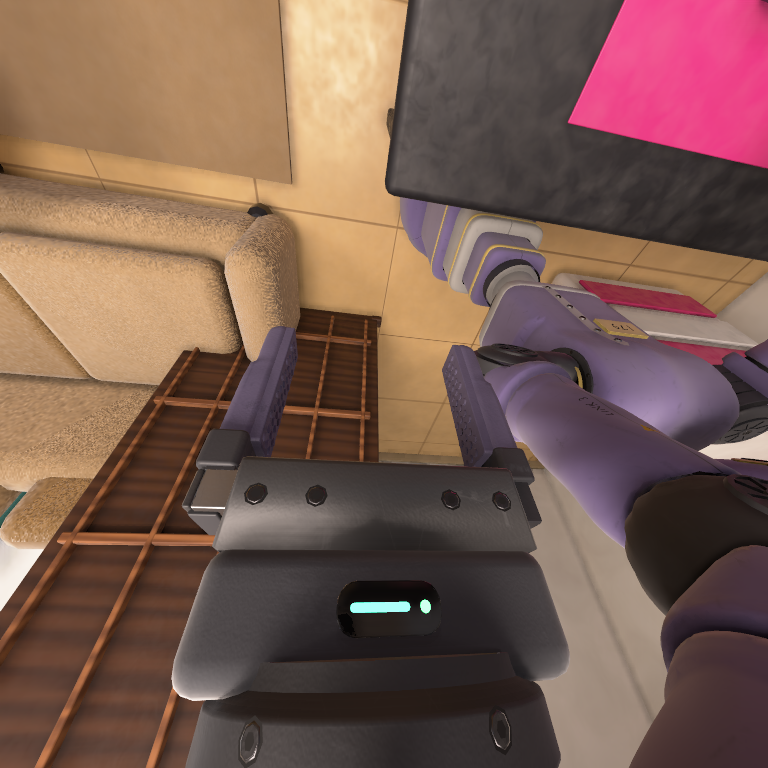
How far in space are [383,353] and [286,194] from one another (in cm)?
96.6

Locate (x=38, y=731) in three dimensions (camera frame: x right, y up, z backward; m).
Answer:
(-0.643, -0.646, -0.522)

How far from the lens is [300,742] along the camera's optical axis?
0.034 meters

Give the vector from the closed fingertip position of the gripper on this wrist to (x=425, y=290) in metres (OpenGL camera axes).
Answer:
(0.226, 0.483, -1.368)

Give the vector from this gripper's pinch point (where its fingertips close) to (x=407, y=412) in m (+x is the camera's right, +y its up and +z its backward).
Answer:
(0.196, -0.248, -2.163)

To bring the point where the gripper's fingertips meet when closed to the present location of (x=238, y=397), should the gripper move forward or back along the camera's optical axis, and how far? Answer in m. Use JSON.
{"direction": "back", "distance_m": 0.040}

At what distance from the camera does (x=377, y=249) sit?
133.5 centimetres

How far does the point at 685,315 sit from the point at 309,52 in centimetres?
181.9

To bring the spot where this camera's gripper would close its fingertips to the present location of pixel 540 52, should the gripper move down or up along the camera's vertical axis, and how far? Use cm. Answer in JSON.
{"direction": "up", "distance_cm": 45.4}

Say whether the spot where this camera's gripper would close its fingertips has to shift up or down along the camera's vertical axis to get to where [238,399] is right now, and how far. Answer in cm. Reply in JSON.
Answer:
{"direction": "down", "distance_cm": 2.1}

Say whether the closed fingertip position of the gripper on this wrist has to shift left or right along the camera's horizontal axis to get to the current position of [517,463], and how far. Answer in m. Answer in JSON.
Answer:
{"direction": "right", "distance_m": 0.046}

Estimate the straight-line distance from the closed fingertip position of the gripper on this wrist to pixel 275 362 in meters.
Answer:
0.045

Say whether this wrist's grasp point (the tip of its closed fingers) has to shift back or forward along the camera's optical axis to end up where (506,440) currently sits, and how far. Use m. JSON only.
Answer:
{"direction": "back", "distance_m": 0.035}

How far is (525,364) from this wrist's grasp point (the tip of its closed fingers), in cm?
22.4

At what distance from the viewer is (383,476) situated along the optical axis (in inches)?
2.70

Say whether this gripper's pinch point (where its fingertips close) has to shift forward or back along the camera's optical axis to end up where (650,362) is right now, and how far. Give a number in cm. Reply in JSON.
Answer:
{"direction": "forward", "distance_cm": 19.5}

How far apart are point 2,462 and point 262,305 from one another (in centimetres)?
118.0

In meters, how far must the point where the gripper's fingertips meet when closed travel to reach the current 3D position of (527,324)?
0.385

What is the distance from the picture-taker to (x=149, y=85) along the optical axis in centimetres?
91.3

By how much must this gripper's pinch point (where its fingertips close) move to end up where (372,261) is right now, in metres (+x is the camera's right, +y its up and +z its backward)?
(-0.052, 0.585, -1.247)
